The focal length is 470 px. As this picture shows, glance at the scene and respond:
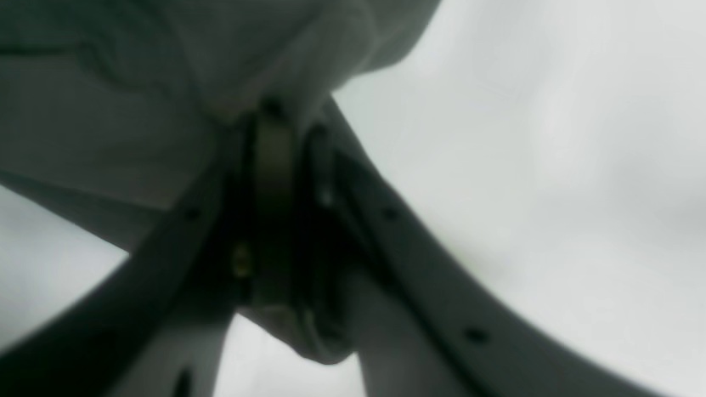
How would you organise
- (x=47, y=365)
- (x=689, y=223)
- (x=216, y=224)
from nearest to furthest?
(x=47, y=365) < (x=216, y=224) < (x=689, y=223)

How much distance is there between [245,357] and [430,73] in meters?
0.138

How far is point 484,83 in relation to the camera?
185 mm

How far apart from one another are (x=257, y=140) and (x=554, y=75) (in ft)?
0.428

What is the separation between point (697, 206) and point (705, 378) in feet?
0.191

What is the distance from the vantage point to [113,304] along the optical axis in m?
0.061

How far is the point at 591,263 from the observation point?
7.11 inches

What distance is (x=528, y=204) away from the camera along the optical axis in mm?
183

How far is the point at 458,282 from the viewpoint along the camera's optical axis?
0.071 meters

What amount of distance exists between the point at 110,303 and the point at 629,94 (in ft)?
0.604

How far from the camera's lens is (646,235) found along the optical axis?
179mm

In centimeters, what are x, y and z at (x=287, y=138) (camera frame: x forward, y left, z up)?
(10.0, 1.4, 1.3)

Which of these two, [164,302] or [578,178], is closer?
[164,302]

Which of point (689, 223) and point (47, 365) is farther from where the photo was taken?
point (689, 223)

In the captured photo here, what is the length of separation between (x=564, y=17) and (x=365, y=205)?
141 mm

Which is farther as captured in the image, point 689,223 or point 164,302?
point 689,223

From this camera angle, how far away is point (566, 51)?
0.181 m

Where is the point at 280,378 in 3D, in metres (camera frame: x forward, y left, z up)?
(0.193, 0.030, -0.073)

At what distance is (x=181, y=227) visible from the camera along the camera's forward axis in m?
0.078

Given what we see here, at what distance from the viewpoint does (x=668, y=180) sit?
178 millimetres

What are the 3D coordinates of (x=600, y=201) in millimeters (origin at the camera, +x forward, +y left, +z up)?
(180, -88, 0)

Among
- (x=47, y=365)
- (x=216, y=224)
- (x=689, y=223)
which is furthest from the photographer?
(x=689, y=223)

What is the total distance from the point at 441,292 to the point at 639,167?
0.144 meters
